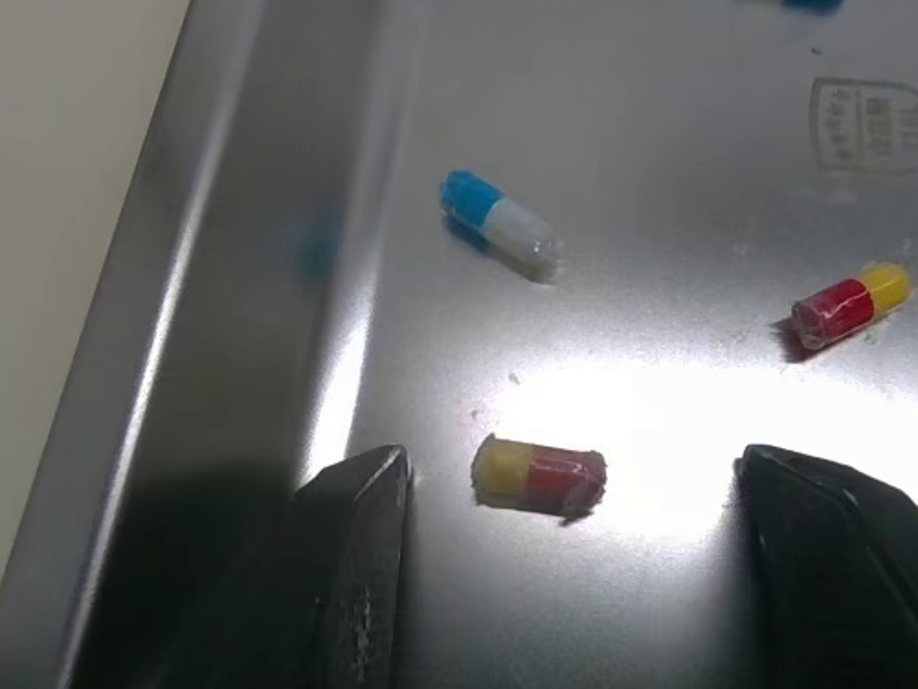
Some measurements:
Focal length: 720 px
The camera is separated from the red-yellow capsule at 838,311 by 10.6 centimetres.
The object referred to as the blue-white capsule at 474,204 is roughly 2.3 centimetres long.
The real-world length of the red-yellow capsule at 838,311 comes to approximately 1.9 centimetres.
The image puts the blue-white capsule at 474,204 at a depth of 11.5 centimetres.
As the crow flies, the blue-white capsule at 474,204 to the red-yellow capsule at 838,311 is 5.8 centimetres.
